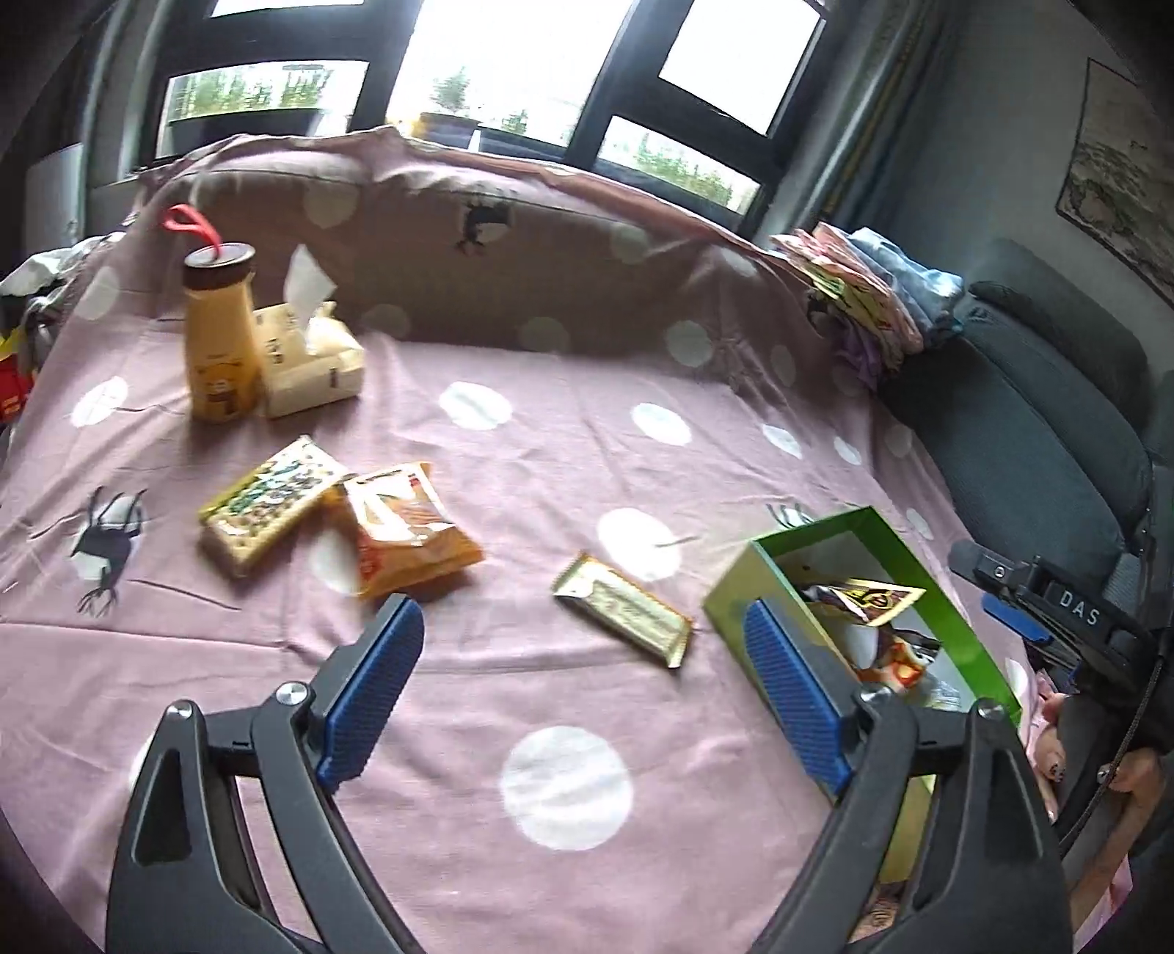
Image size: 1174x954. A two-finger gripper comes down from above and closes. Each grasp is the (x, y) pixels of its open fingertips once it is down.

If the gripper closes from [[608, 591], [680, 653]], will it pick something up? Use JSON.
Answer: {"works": false, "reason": "finger_hits_object"}

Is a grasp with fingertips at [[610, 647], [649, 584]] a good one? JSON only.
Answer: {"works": true}

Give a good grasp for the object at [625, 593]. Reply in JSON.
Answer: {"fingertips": [[603, 639], [643, 583]]}

